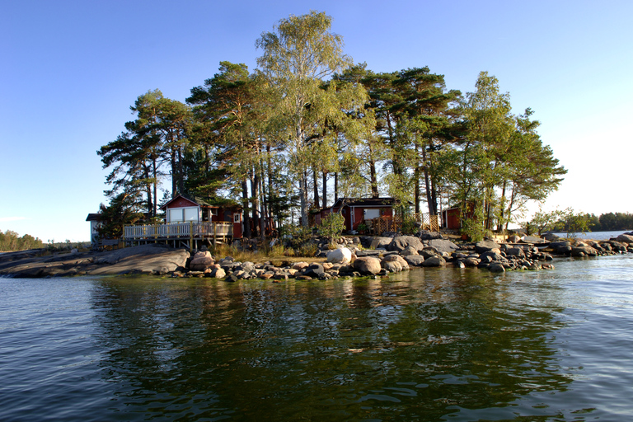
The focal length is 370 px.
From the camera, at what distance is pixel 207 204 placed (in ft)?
98.6

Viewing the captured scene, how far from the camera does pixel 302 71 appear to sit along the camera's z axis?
2762cm

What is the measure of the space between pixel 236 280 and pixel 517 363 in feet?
48.5

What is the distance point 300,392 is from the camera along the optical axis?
17.0 feet

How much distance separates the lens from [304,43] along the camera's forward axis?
27234 mm

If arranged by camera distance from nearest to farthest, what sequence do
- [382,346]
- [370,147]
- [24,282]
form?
1. [382,346]
2. [24,282]
3. [370,147]

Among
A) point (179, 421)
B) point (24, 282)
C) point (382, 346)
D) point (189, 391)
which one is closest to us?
point (179, 421)

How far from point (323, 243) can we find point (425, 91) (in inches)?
718

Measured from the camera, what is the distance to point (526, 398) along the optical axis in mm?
4812

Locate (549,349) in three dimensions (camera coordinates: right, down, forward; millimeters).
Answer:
(4195, 2502, 6707)

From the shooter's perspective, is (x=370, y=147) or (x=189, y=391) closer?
(x=189, y=391)

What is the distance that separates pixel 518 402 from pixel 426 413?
125cm

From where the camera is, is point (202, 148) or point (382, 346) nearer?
point (382, 346)

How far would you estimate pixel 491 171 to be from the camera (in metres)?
29.5

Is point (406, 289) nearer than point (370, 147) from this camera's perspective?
Yes

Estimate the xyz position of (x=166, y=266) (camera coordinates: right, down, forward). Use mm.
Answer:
(-9419, 3503, 23438)

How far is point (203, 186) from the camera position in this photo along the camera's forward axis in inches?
1083

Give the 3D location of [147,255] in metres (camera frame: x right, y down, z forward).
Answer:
(-11.74, 3.07, 25.94)

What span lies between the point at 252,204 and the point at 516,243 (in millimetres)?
21269

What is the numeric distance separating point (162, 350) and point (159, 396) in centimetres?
226

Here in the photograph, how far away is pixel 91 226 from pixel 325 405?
4649 centimetres

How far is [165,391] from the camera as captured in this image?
539 cm

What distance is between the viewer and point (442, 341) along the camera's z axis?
7316 millimetres
